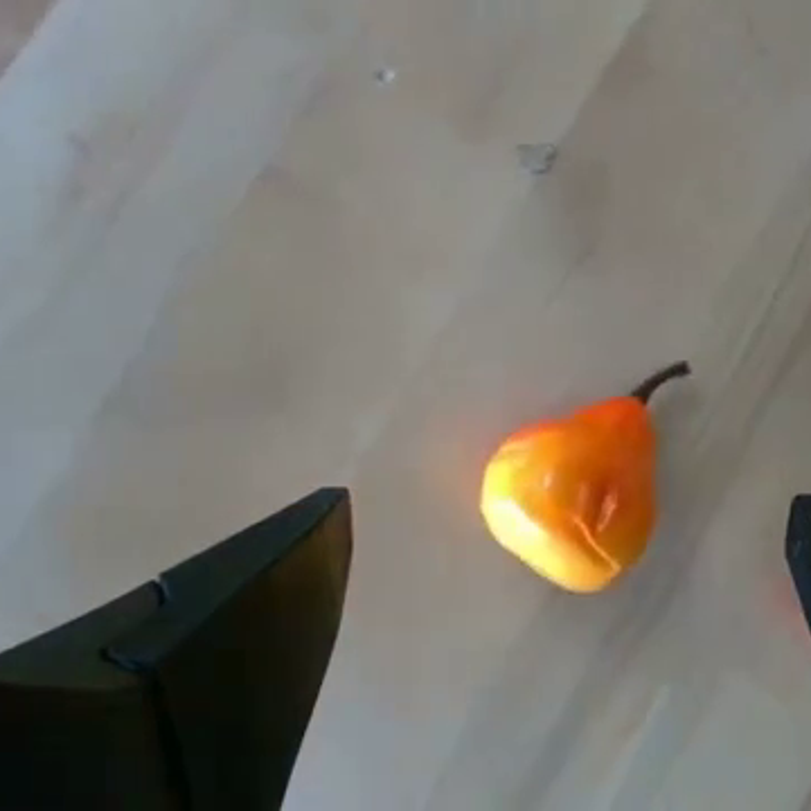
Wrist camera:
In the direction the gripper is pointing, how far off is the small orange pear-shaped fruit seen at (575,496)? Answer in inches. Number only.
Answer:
0.5
